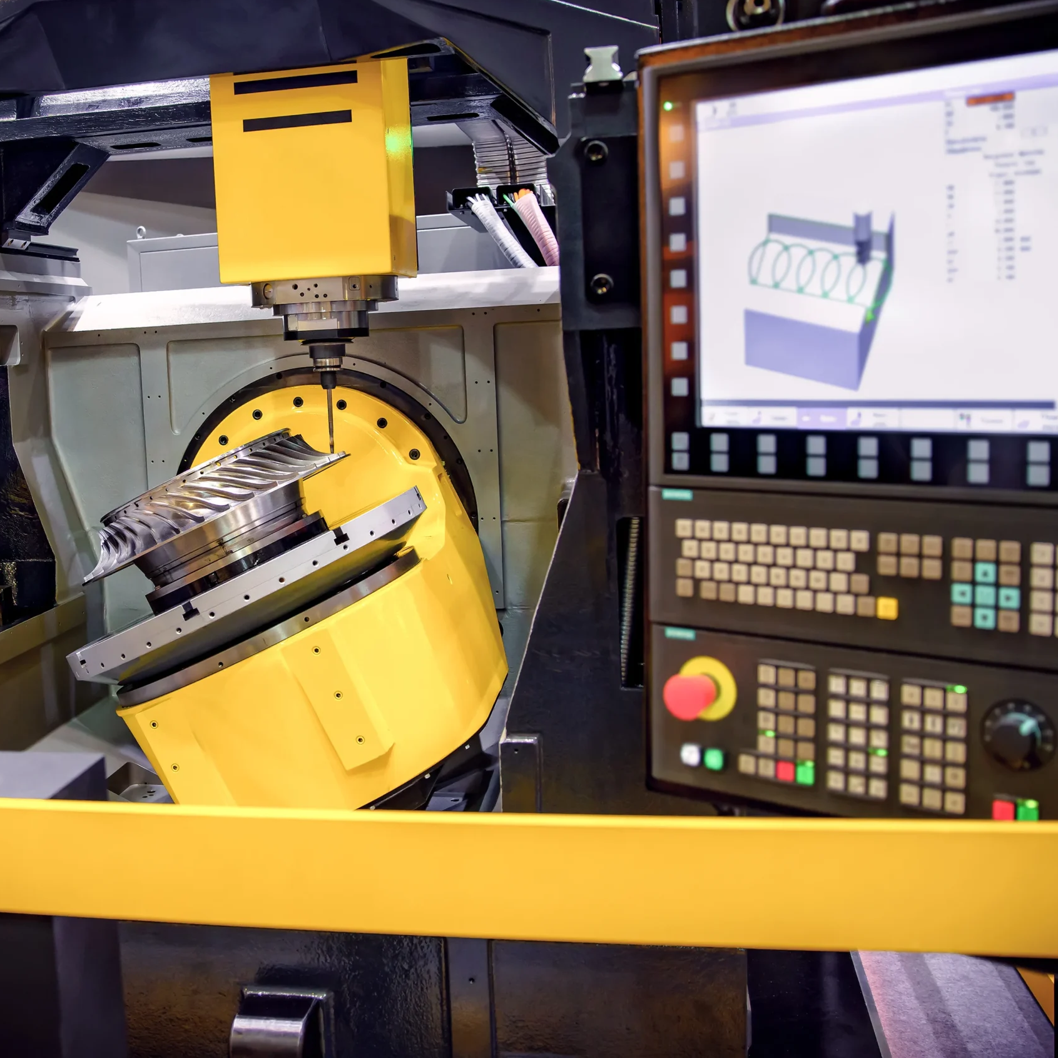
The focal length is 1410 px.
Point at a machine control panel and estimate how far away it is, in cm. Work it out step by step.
Position in the image: (941, 413)
Opposite edges: (928, 810), (954, 28)
Apparent span = √((954 - 928)² + (810 - 28)²) = 782 px
Actual span ≈ 70.5 cm
Distance from the camera = focal length × actual span / apparent span = 1410 × 70.5 / 782 = 127.1 cm
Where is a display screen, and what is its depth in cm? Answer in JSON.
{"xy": [924, 248], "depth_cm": 127.2}
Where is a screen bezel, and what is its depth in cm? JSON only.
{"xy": [933, 50], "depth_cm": 124.8}
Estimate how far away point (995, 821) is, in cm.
127.9
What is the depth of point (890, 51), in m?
1.26
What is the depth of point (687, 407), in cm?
138.2
